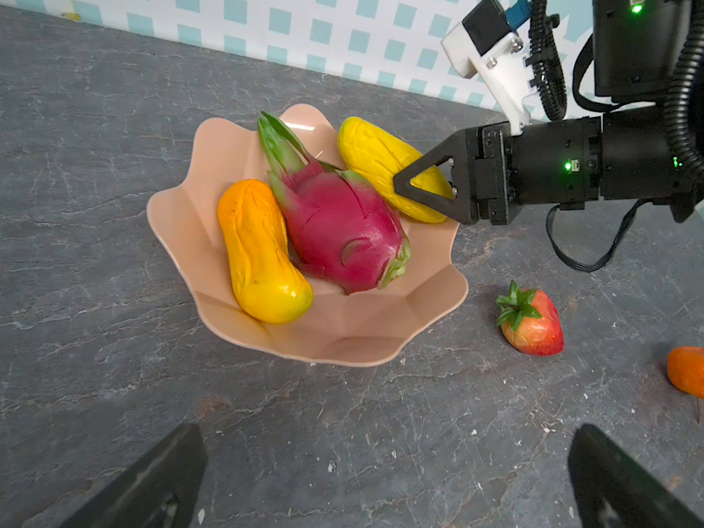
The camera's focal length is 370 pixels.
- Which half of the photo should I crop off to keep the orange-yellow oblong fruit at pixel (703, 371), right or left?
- left
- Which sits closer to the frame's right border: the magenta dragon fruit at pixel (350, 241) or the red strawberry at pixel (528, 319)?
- the red strawberry
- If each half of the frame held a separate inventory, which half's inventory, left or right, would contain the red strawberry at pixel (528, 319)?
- right
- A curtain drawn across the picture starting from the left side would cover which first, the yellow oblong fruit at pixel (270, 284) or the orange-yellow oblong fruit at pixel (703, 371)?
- the yellow oblong fruit
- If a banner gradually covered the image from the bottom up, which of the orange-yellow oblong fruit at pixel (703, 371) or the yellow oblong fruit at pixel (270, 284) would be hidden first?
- the orange-yellow oblong fruit
